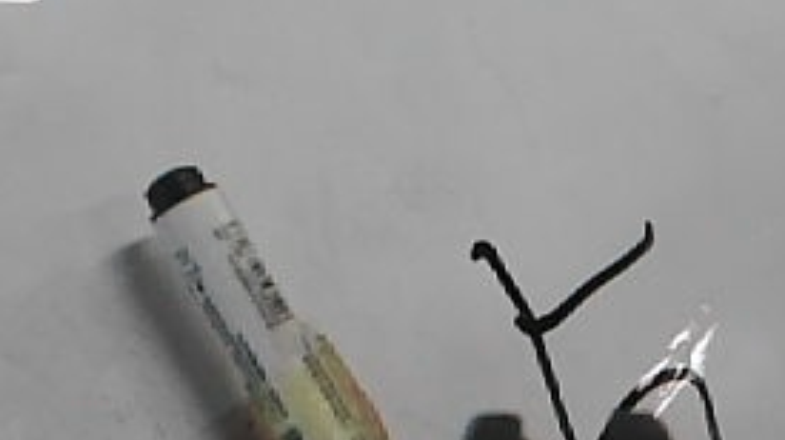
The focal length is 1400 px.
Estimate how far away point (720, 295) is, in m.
0.426
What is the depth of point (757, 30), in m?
0.486
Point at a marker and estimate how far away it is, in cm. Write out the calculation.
Location: (318, 427)
Endpoints: (244, 389), (326, 343)
Span in pixels = √((326 - 244)² + (389 - 343)²) = 94 px
Actual span ≈ 2.0 cm
Distance from the camera = focal length × actual span / span in pixels = 1400 × 2.0 / 94 = 29.8 cm
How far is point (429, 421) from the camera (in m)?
0.348
